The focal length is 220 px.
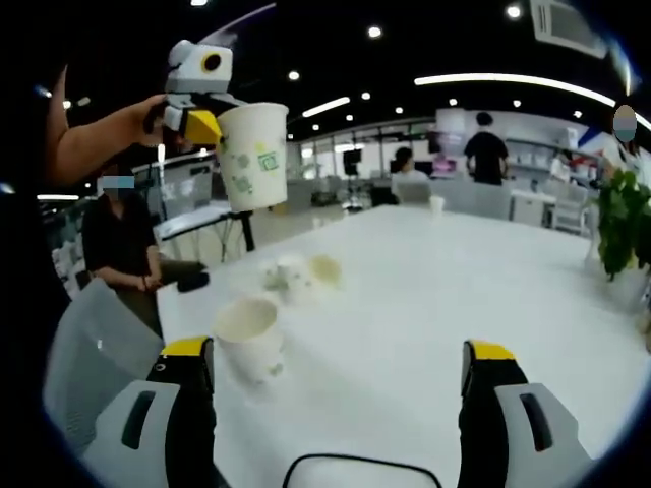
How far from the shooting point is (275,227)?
4387 millimetres

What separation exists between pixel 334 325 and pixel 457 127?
5.40 metres

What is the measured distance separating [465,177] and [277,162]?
10.490ft

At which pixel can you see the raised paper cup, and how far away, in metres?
(251, 156), 0.146 metres

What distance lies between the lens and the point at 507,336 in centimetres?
22.7

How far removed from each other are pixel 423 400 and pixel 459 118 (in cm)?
552.8

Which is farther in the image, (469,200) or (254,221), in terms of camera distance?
(254,221)

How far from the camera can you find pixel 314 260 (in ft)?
1.39

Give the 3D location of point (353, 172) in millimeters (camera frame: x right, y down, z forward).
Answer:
(444, -1793, 4884)

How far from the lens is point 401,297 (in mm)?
376

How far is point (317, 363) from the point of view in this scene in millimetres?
249

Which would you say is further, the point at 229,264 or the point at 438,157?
the point at 438,157

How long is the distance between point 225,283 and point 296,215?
5.00 meters

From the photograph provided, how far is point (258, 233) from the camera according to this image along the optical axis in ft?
13.26

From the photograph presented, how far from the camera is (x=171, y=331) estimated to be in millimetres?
294

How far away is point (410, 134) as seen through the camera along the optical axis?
5.26 meters

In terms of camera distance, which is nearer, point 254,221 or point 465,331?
point 465,331

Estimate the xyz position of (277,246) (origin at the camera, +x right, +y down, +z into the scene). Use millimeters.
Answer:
(-192, -5, 707)
